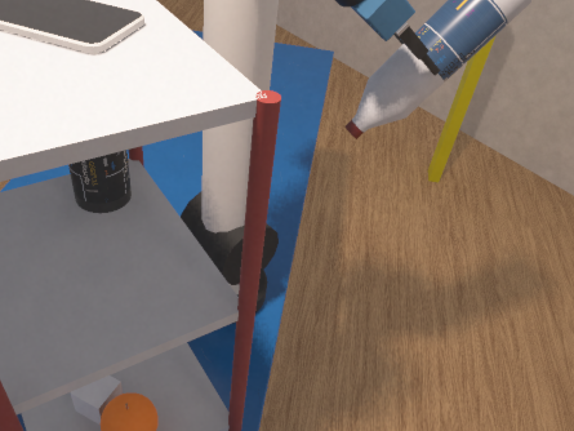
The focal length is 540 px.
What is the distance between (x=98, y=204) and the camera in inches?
23.72

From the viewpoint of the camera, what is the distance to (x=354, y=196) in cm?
252.1

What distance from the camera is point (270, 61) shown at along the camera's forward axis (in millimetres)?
596

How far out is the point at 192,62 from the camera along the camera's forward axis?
408mm

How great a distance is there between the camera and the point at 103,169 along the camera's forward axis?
57.5 cm

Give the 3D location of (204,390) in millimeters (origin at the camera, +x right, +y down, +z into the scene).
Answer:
(-112, 237, 711)

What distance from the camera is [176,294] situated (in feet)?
1.749

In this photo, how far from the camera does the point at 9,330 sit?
47.6cm

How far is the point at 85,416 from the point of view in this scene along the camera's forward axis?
0.659 m

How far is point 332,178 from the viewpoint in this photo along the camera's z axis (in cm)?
260.9

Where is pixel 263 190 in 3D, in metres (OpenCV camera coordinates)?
(-0.019, -0.020, 0.423)
